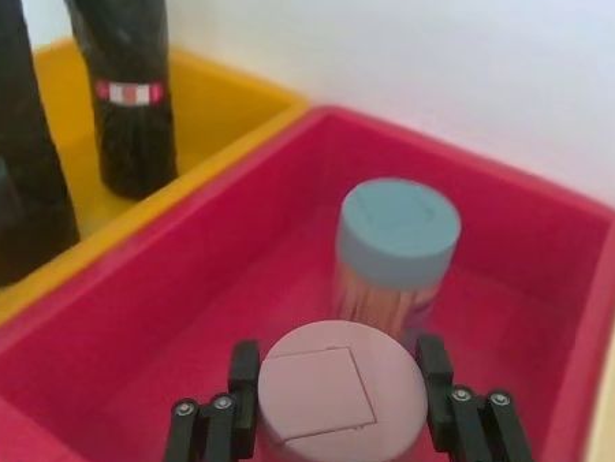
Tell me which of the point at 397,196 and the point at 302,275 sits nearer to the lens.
Going with the point at 397,196.
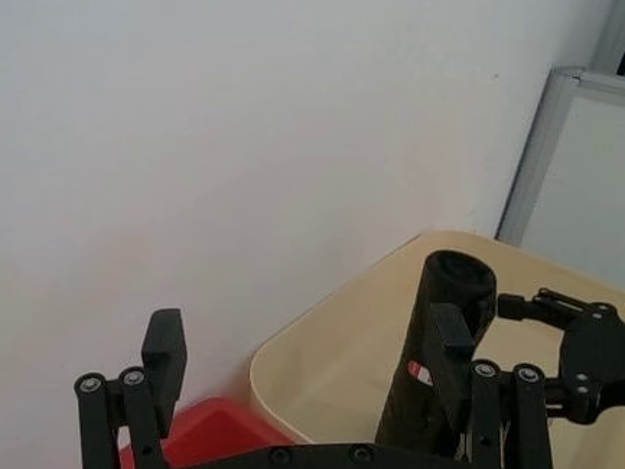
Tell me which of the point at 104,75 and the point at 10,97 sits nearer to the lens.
Going with the point at 10,97.
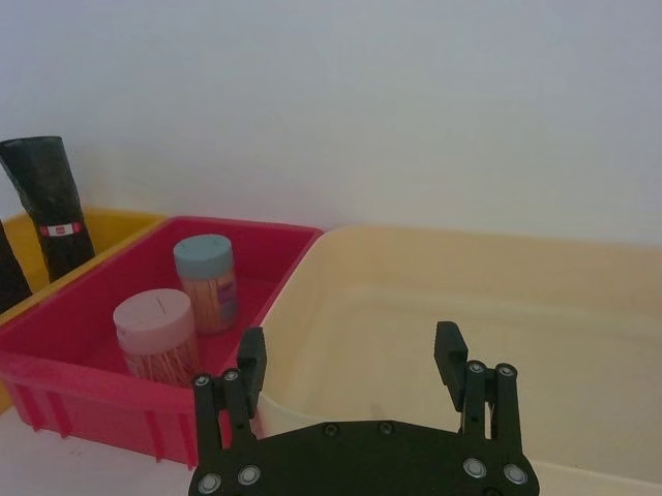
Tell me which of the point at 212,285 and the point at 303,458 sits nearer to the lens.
Going with the point at 303,458.
